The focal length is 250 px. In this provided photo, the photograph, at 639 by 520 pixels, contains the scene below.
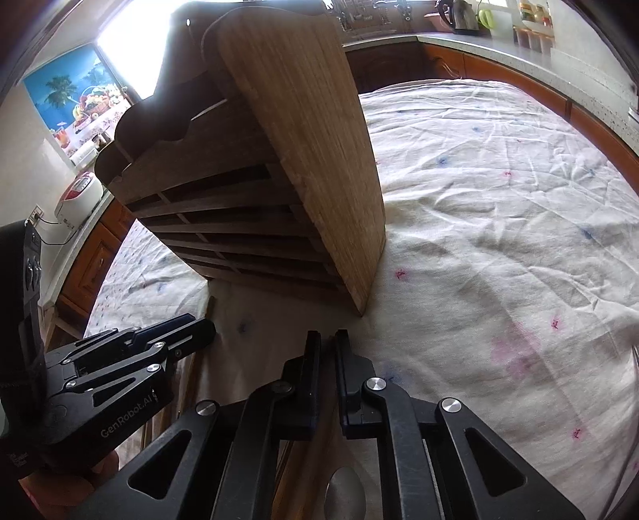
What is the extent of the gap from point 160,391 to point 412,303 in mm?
134

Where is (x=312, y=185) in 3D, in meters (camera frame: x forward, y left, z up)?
(0.069, 0.004, 0.026)

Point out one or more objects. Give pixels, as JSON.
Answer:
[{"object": "spoon", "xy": [344, 494]}]

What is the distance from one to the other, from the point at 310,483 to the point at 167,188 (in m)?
0.149

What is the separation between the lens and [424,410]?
6.9 cm

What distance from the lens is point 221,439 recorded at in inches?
2.34

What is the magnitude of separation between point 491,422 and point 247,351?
0.455 ft

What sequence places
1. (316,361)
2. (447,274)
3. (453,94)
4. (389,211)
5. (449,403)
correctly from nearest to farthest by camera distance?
(449,403) < (316,361) < (447,274) < (389,211) < (453,94)

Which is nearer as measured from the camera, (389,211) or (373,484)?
(373,484)

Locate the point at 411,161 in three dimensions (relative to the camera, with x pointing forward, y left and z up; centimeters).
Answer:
(18.5, -7.4, 9.7)

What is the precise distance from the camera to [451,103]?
0.229 metres

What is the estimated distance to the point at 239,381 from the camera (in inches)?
5.13

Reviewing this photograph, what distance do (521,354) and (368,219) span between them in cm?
10.2

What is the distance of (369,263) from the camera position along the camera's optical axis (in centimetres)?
12.4

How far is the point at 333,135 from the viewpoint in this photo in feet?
0.237

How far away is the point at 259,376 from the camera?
0.422 feet

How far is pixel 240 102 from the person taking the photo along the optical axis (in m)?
0.042

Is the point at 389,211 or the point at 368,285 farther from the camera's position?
the point at 389,211
